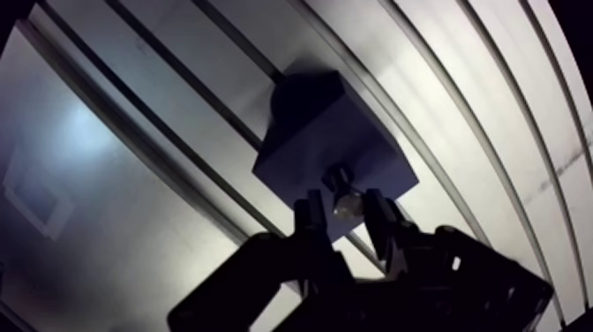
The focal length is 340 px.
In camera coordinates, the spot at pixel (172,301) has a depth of 36.0 centimetres.
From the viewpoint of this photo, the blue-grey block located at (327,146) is 19.3 centimetres away.
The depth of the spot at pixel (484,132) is 25.6 centimetres.
